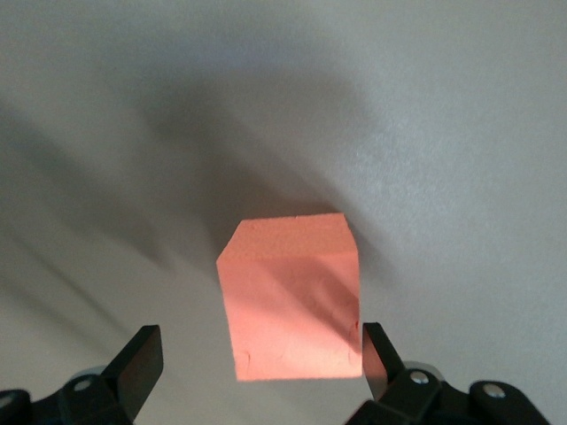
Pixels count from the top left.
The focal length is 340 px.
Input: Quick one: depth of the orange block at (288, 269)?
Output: That's 14.1cm.
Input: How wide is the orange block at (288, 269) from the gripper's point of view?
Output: 5.7cm wide.
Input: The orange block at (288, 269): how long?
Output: Probably 8.1cm.
